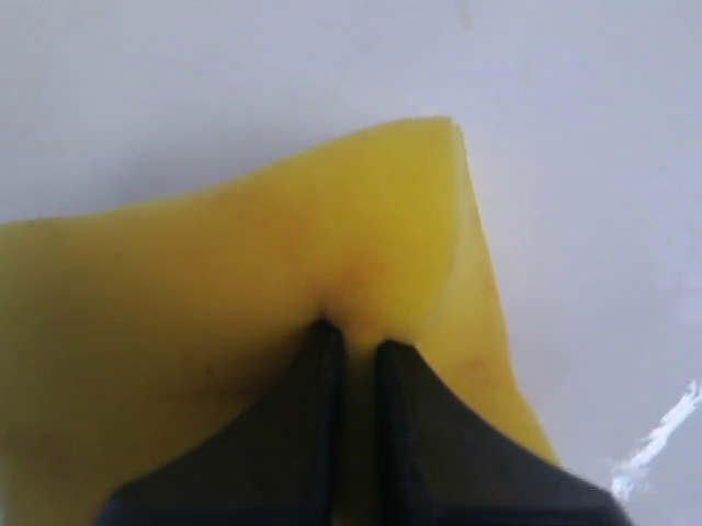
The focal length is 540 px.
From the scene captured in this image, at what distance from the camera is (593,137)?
0.149 meters

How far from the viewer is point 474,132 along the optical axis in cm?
15.6

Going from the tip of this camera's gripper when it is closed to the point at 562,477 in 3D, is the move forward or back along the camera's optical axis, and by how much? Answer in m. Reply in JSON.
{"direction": "back", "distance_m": 0.059}

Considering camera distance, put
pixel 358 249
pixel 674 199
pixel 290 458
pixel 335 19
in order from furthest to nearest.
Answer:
pixel 335 19, pixel 674 199, pixel 358 249, pixel 290 458

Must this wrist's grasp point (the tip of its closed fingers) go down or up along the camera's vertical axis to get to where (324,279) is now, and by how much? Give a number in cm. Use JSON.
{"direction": "up", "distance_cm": 2.5}

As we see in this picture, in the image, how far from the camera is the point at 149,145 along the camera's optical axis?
176 mm

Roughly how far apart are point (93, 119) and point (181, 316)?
92 mm

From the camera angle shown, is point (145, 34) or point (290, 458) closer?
point (290, 458)

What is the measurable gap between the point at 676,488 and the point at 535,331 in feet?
0.176

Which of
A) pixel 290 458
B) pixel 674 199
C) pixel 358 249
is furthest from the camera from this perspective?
pixel 674 199

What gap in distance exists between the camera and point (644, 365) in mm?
146

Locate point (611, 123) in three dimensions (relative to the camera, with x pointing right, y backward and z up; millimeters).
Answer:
(71, -148, 32)

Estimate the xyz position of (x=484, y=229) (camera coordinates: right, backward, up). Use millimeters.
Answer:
(38, -154, 3)

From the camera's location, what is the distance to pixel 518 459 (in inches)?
2.60

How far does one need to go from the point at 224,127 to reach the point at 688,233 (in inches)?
5.36

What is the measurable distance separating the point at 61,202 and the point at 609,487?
0.188 meters

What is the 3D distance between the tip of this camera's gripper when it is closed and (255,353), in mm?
25

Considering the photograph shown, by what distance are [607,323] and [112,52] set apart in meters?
0.173

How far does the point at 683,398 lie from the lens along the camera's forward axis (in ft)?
0.473

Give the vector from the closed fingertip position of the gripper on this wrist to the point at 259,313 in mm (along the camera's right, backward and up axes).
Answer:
(-22, -4, 17)

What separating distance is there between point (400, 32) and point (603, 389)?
116 mm

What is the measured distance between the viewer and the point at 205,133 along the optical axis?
0.173 meters

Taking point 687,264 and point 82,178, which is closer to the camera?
point 687,264

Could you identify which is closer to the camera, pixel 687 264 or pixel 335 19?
pixel 687 264

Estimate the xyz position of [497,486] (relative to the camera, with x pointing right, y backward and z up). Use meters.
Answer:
(0.016, -0.058, -0.026)

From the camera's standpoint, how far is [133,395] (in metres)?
0.126

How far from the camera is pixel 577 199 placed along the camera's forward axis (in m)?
0.150
